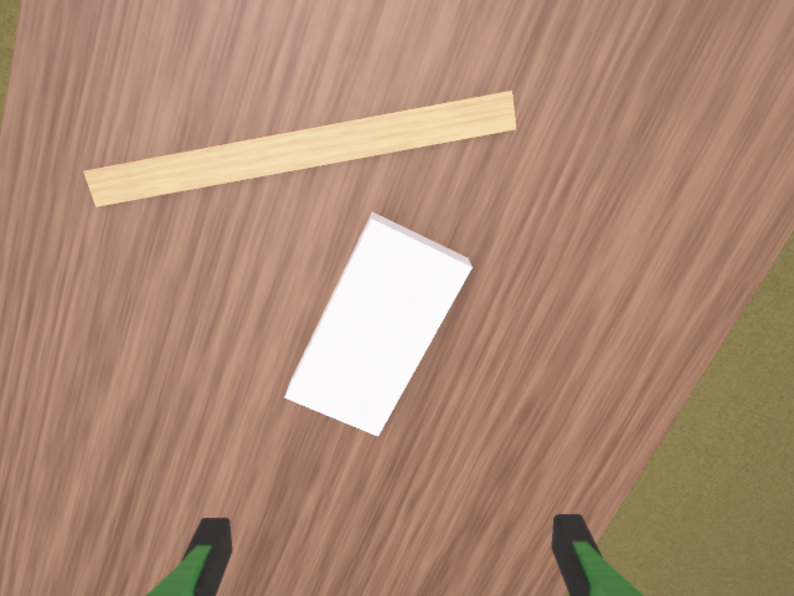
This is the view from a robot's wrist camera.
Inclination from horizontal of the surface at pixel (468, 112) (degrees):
0
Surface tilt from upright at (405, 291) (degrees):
90
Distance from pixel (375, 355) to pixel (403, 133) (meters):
0.15
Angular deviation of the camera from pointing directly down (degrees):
20
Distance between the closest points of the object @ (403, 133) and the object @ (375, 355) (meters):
0.04
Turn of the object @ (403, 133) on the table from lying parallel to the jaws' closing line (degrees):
10
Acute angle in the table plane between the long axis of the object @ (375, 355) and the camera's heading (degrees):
29
